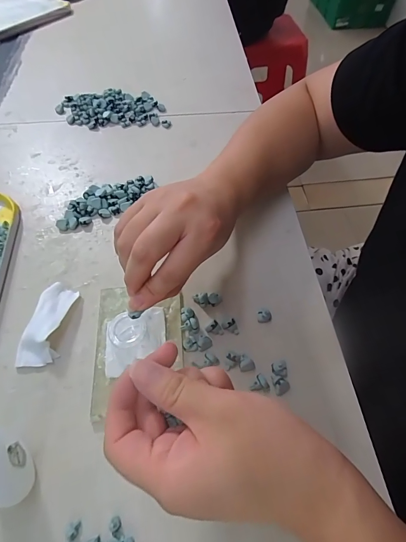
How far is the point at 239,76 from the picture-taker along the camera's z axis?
1.683ft

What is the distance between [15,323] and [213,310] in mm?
173

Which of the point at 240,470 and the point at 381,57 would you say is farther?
the point at 381,57

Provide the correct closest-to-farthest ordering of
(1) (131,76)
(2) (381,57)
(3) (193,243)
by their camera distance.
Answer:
(3) (193,243), (2) (381,57), (1) (131,76)

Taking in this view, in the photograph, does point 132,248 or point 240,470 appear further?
point 132,248

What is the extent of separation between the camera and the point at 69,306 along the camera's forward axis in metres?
0.29

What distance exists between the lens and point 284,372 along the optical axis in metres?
0.26

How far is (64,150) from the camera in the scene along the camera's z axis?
1.347ft

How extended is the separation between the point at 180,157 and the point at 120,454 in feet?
1.11

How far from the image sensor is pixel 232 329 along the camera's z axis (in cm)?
28.4

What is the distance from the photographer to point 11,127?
435 millimetres

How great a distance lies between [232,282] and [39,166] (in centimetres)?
28.1

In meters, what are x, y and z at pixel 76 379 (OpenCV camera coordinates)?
(-0.099, 0.083, 0.268)

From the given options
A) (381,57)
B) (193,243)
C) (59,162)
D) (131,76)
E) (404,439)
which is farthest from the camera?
(131,76)

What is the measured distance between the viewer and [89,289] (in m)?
0.31

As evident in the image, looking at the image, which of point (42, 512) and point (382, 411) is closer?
point (42, 512)

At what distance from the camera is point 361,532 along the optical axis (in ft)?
0.49

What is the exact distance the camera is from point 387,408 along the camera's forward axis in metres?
0.38

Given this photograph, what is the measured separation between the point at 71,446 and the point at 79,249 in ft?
0.56

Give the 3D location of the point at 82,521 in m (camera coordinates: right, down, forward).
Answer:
(-0.075, 0.154, 0.222)

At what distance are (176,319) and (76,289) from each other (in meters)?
0.10

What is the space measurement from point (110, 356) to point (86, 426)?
49 mm

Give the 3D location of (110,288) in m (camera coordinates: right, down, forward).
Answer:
(-0.084, 0.014, 0.303)
